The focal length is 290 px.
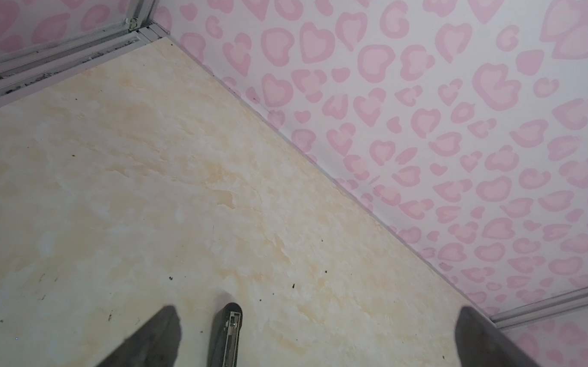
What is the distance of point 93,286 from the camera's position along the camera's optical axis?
1.067 ft

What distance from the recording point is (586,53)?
0.442m

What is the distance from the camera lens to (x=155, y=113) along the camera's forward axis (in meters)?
0.474

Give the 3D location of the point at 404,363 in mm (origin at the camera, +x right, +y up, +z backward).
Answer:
(205, -305, -541)

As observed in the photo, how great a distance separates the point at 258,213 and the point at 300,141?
0.241m

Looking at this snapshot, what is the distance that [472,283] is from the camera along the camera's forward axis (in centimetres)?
81.6

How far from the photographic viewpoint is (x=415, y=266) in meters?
0.725

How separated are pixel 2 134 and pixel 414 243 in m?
0.812

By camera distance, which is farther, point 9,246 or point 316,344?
point 316,344

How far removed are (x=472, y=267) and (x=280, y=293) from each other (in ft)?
2.005

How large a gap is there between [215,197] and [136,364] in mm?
396

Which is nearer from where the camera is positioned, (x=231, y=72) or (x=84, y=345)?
(x=84, y=345)

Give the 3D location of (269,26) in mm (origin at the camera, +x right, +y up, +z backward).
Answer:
(-47, 289, -548)

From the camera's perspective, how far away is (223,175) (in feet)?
1.624

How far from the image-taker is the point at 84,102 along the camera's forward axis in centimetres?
41.2

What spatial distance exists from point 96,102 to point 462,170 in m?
0.694

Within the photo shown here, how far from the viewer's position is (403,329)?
582mm

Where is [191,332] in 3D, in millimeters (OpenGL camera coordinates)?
(-116, -159, -359)

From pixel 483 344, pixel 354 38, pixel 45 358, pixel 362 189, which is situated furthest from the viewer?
pixel 362 189

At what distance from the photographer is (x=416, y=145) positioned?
2.022 ft

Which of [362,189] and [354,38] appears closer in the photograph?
[354,38]

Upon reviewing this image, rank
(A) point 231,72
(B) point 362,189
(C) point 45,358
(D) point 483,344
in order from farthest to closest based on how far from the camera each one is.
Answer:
1. (B) point 362,189
2. (A) point 231,72
3. (C) point 45,358
4. (D) point 483,344

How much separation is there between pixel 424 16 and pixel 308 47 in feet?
0.715
